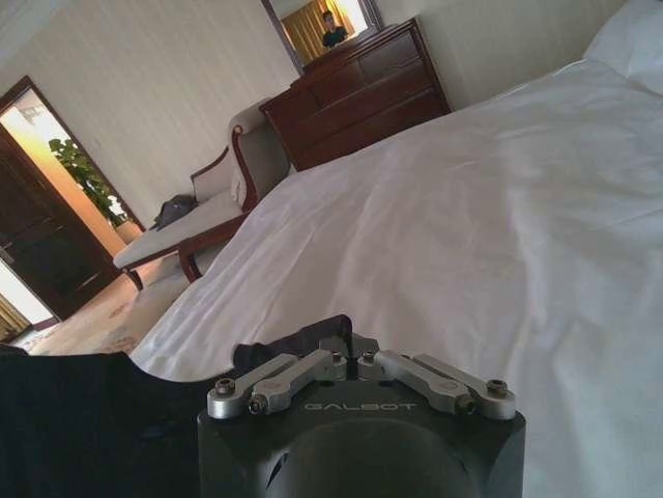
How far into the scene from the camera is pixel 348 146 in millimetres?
2793

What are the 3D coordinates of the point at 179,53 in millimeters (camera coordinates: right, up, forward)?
(-1169, 1588, 3212)

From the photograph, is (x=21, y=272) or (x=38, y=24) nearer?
(x=38, y=24)

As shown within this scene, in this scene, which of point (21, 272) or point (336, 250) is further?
point (21, 272)

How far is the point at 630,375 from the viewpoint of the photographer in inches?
11.51

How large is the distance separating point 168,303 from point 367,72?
2132 millimetres

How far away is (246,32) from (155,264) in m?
2.459

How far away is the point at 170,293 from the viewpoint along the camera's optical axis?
3.183 metres

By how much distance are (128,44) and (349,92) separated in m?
1.991

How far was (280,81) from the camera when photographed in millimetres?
3125

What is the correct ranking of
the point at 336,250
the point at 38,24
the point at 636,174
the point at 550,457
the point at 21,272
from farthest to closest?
the point at 21,272 → the point at 38,24 → the point at 336,250 → the point at 636,174 → the point at 550,457

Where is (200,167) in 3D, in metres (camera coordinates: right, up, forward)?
(-1.149, 0.777, 3.698)

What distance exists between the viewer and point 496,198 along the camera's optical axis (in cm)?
60.3

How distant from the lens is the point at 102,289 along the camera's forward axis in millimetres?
4507

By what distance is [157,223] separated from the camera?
3772mm

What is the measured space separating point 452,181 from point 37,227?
15.408ft

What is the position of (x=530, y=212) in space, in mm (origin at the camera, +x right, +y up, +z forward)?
(261, 52, 516)

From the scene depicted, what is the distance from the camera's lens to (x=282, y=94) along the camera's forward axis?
8.988 feet

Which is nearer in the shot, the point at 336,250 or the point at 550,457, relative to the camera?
the point at 550,457

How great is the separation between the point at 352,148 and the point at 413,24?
0.828 meters

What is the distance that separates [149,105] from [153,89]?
15.0 centimetres

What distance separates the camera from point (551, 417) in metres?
0.302

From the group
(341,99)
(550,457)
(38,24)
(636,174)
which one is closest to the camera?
(550,457)
